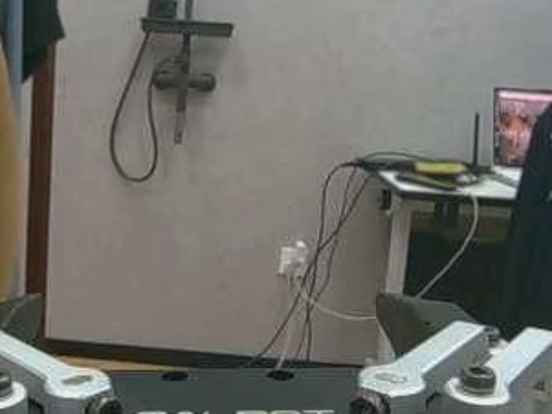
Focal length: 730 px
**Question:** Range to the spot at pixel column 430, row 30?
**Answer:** 231 centimetres.

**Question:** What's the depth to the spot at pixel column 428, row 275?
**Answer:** 217 centimetres.

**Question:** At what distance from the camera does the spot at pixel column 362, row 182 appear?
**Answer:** 235 centimetres.

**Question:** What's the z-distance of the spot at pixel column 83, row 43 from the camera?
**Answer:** 222 centimetres.

